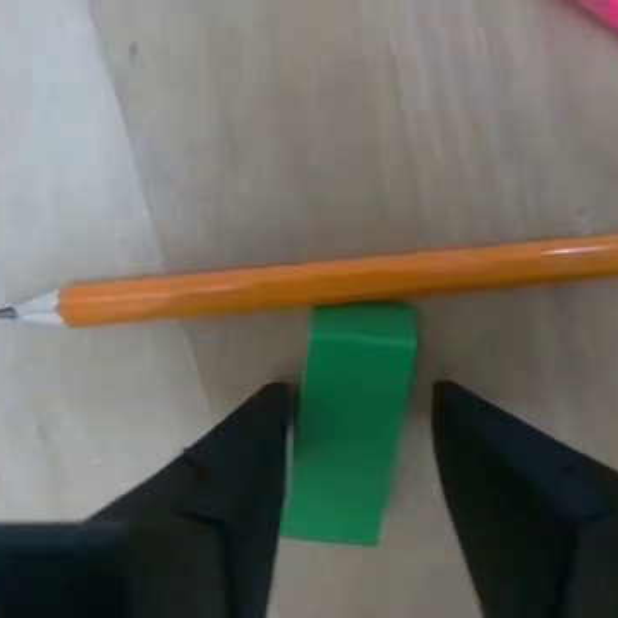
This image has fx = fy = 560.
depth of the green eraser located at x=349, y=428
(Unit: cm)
9.2

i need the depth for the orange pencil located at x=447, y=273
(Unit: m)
0.094

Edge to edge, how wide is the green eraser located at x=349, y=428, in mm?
17

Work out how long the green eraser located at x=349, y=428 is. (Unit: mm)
43

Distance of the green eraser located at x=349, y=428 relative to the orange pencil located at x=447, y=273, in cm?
3.1

